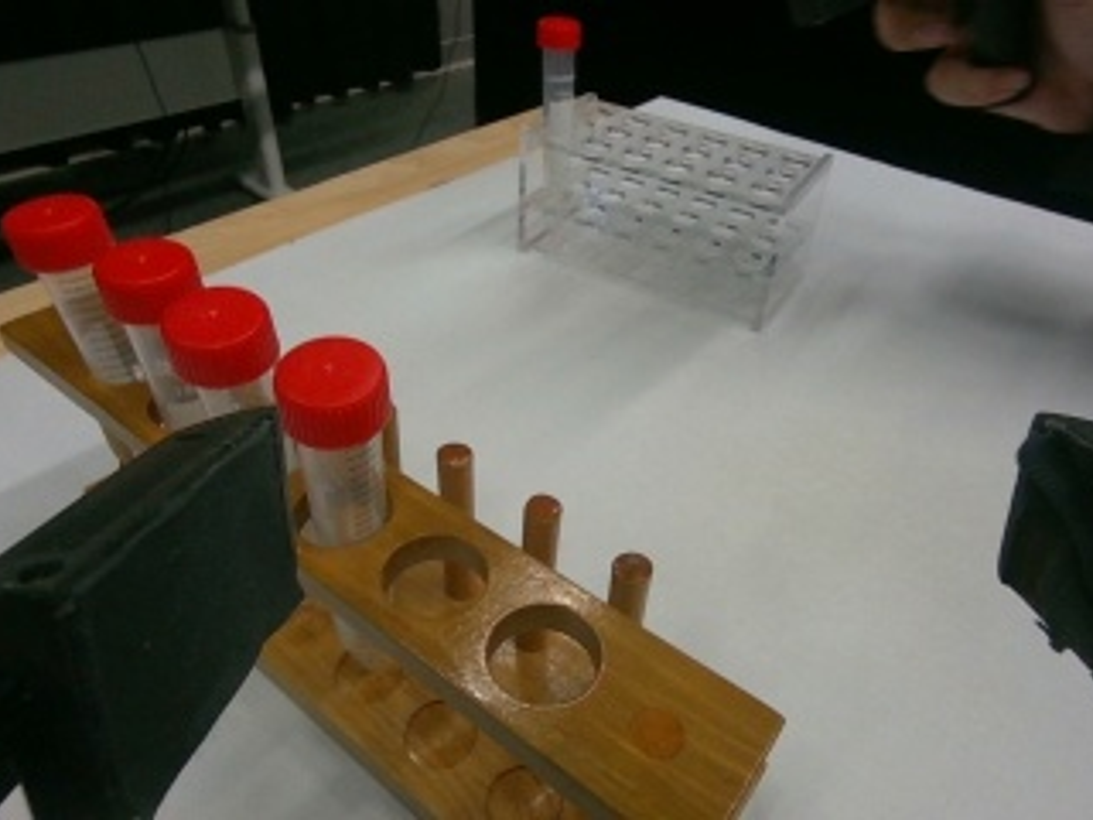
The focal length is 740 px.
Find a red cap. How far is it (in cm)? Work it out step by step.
Location: (333, 384)
Edge pixels: (274, 391), (387, 391)
Size in the image = 387 - 274 = 113 px
True size ≈ 2.0 cm
Depth = focal length * true size / size in the image = 740 * 2.0 / 113 = 13.1 cm
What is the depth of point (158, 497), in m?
0.065
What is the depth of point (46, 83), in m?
1.402
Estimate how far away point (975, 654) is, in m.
0.251
